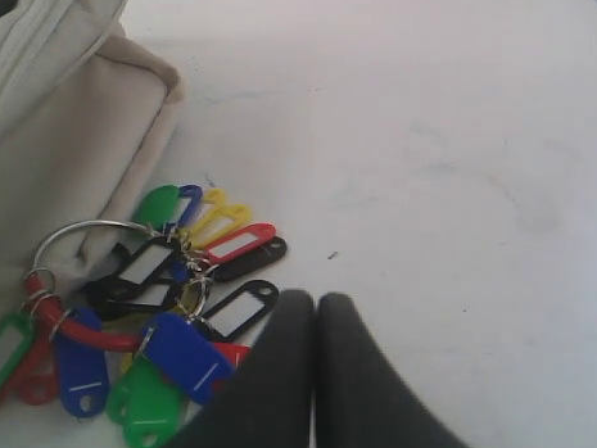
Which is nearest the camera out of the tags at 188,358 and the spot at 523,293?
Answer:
The tags at 188,358
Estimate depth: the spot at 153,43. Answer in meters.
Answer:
0.567 m
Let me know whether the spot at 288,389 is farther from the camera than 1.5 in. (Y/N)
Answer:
Y
